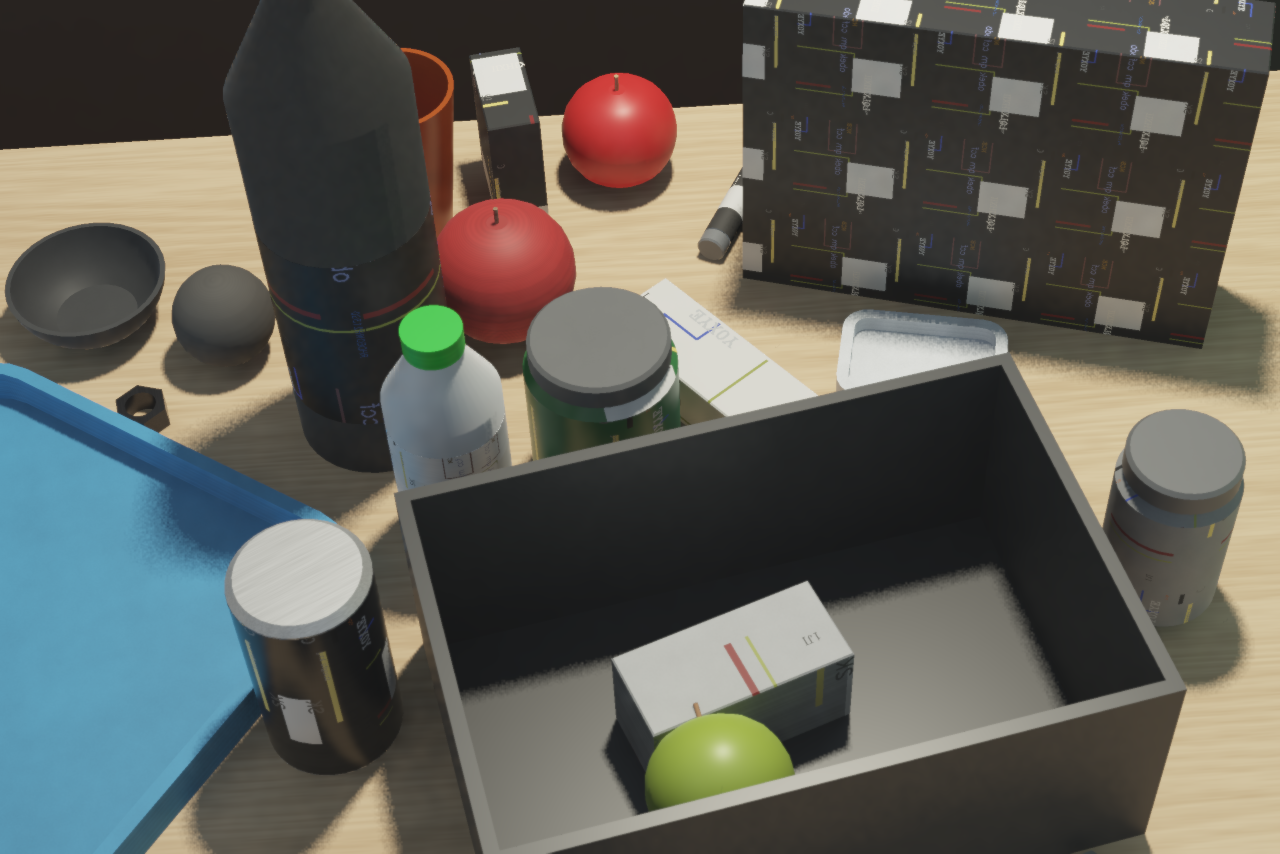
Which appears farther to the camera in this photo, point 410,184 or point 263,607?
point 410,184

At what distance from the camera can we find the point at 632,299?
106.5cm

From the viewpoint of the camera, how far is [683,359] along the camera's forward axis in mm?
1127

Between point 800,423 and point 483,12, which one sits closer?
point 800,423

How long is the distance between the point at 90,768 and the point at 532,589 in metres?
0.228

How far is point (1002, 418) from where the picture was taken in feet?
3.349

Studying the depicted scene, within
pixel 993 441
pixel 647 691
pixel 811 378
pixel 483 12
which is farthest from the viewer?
pixel 483 12

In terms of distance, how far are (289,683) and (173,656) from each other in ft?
0.434

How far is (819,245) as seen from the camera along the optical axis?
3.869 feet

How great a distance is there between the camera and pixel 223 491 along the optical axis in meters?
1.110

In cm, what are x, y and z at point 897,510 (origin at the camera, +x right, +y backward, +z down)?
(13.0, -106.9, 4.2)

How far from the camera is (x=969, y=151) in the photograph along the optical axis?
1.101m

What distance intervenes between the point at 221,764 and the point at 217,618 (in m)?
0.085

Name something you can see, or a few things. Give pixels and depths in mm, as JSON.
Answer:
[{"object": "box", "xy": [739, 672], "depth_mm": 974}, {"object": "bowl", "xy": [86, 285], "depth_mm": 1223}]

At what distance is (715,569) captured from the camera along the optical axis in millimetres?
1065

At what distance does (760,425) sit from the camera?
0.990 meters

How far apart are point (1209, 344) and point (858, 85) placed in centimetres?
25.5

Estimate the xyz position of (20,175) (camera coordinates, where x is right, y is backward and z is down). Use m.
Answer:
(-0.380, -1.294, -0.154)
